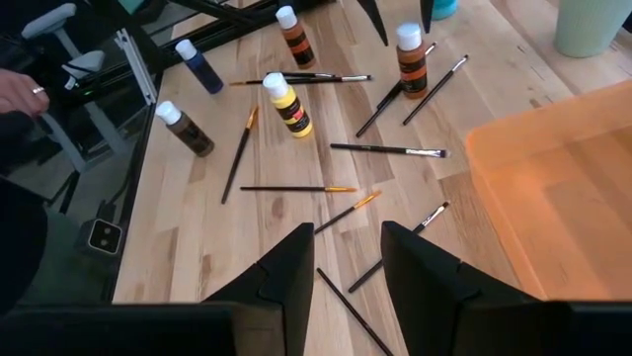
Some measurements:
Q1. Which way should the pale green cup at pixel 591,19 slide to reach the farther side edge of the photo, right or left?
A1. left

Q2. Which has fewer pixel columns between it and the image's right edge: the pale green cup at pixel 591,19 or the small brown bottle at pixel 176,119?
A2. the pale green cup

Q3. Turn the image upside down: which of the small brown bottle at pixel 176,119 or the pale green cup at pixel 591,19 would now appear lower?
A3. the pale green cup

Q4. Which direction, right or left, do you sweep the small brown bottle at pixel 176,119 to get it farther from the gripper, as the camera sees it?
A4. left

